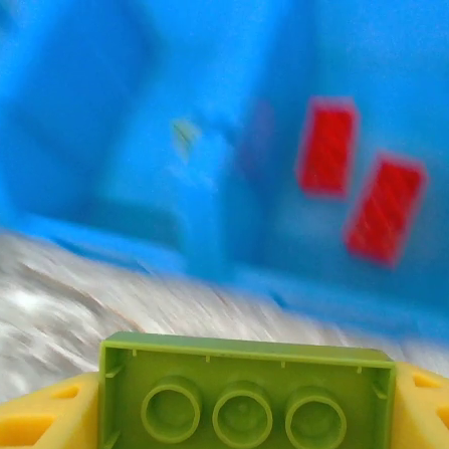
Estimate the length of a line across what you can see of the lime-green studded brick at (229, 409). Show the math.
Real size ≈ 5.2 cm
Endpoints: (100, 406), (390, 413)
Size in the image = √((390 − 100)² + (413 − 406)²) = 290 px
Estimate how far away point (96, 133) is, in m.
0.319
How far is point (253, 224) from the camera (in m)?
0.248
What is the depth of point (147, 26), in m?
0.349
